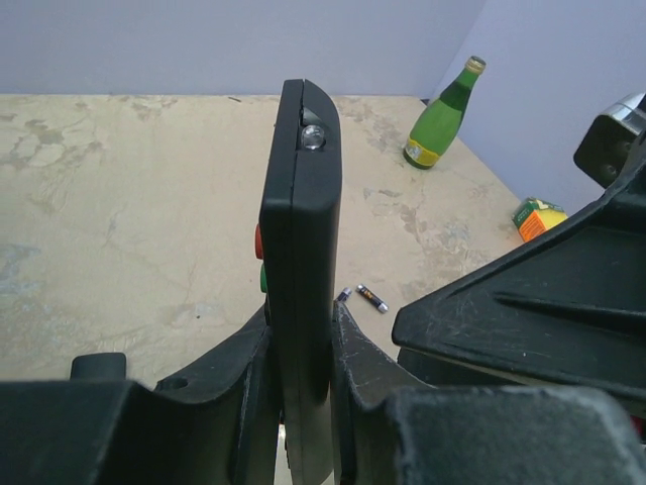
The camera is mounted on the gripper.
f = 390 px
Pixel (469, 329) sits 123mm from the camera.
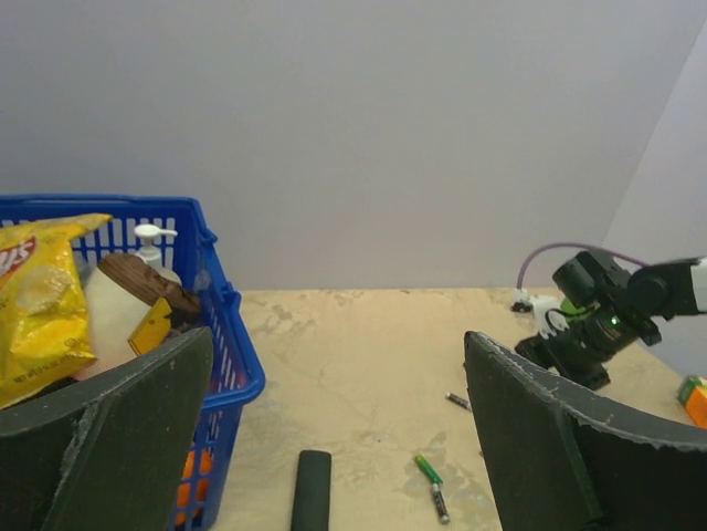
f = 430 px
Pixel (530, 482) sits 92mm from the camera.
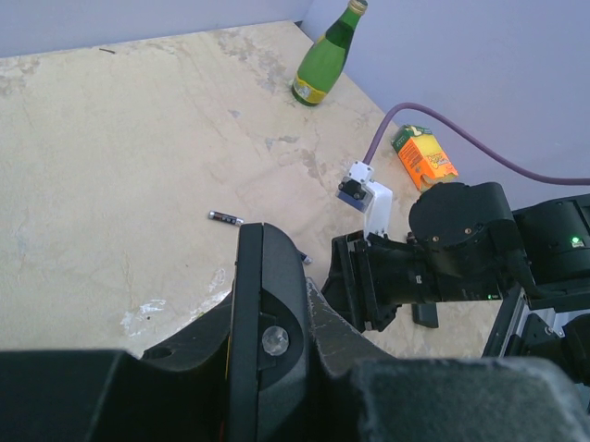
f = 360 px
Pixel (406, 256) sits 334mm from the camera.
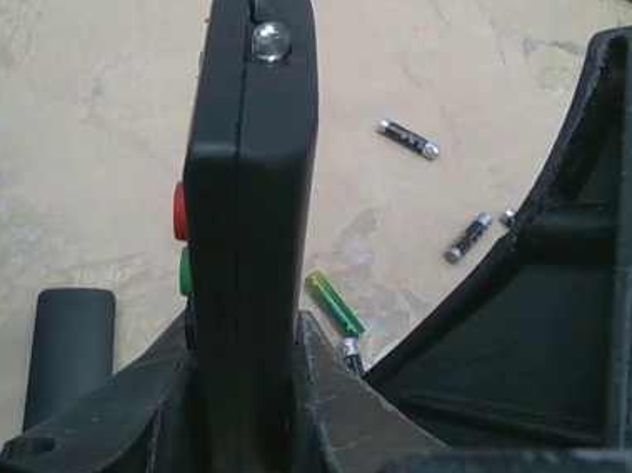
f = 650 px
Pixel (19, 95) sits 388mm from the camera.
